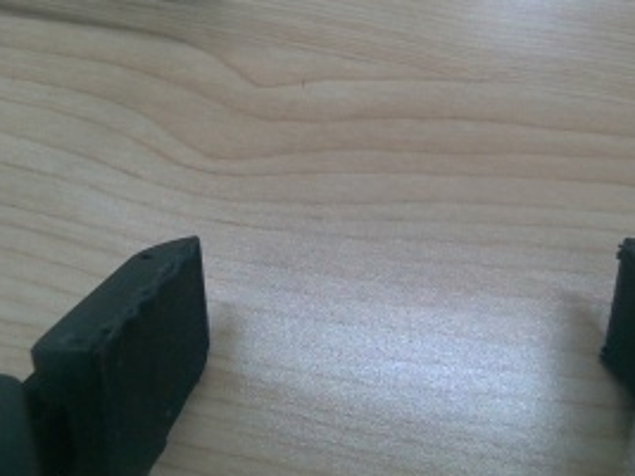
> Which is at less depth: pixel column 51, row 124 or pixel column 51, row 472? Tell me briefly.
Pixel column 51, row 472.
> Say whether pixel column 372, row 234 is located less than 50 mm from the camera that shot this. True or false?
False
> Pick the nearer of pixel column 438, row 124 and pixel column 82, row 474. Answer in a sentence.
Pixel column 82, row 474 sits closer.
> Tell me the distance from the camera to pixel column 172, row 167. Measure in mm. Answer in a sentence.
Its depth is about 130 mm.
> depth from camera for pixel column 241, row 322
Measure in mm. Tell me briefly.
Depth: 110 mm.
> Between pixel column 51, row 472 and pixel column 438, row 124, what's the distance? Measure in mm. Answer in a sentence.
I get 108 mm.
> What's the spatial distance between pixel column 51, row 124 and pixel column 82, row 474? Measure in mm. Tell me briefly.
Straight line: 100 mm.
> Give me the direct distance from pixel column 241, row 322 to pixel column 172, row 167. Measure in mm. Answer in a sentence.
My estimate is 45 mm.
